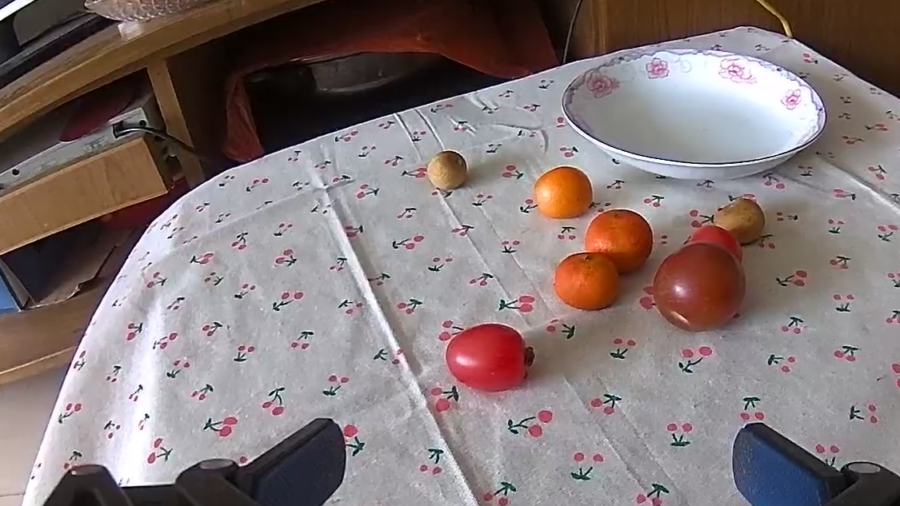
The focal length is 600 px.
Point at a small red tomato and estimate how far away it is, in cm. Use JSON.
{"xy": [488, 355], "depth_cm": 23.3}
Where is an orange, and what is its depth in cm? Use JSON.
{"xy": [617, 233], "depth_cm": 28.2}
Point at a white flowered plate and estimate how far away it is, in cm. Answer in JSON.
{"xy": [670, 113], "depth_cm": 40.4}
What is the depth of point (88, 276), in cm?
55.3
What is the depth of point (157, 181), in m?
0.408
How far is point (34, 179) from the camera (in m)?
0.378
